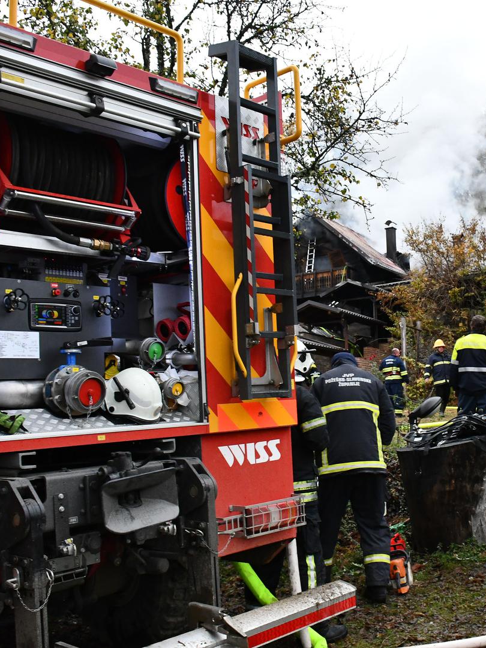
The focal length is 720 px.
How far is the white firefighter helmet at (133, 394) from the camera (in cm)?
344.7
